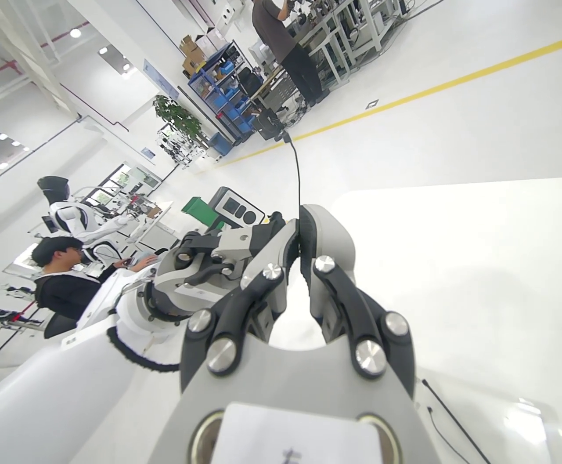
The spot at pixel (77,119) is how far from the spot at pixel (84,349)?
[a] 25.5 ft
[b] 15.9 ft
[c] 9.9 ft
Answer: a
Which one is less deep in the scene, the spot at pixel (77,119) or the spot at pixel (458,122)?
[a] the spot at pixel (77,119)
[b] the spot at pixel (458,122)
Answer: b
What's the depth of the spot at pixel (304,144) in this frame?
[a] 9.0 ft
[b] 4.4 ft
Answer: a
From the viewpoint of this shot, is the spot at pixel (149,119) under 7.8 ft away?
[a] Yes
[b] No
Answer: b
